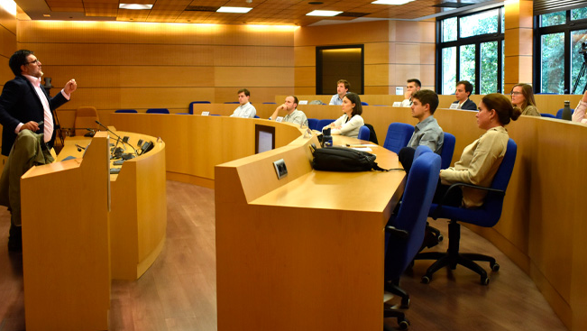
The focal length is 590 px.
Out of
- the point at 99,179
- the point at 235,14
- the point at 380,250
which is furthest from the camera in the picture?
the point at 235,14

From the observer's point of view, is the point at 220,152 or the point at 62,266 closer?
the point at 62,266

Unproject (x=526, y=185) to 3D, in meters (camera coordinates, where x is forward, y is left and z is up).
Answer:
(4.06, -1.61, -0.14)

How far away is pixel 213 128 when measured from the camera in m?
7.99

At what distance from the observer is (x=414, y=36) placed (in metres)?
13.8

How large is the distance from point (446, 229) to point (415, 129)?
3.57 feet

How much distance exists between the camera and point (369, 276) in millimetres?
2164

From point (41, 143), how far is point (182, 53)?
982 cm

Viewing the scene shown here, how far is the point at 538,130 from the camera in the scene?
3.81 metres

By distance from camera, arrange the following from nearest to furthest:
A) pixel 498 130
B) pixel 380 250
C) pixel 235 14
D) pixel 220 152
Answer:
pixel 380 250, pixel 498 130, pixel 220 152, pixel 235 14

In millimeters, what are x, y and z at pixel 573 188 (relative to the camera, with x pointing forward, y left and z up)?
(2958, -1415, -118)

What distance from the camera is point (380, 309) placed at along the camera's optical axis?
2163 millimetres

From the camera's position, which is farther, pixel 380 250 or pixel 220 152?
pixel 220 152

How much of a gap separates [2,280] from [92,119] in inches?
361

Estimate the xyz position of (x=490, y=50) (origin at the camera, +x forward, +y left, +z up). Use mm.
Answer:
(12182, -4084, 2379)

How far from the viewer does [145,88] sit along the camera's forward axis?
44.5 feet

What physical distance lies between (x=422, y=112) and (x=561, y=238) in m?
1.86

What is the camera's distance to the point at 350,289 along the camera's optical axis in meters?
2.19

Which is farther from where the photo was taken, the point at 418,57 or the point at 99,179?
the point at 418,57

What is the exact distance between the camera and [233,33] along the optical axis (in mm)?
14118

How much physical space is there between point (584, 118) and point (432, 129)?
1.66m

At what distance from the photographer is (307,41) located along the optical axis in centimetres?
1449

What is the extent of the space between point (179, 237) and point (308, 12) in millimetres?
7905
